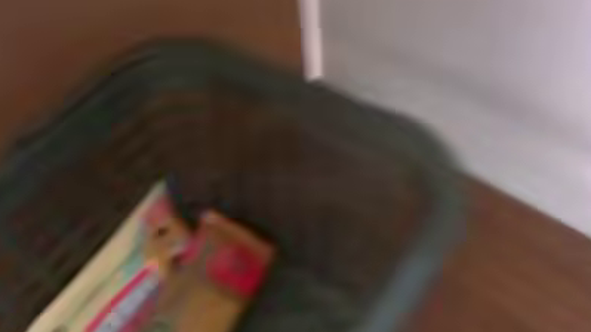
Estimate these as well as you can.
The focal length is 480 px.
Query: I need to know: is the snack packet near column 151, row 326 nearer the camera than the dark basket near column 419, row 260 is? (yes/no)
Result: no
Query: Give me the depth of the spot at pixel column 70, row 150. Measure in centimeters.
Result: 38.7
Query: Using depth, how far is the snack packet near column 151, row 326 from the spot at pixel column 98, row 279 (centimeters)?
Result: 7.0
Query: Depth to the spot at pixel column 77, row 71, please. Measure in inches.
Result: 17.4
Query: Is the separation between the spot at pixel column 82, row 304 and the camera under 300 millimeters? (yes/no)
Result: no
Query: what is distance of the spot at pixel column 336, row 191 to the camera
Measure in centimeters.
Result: 41.1
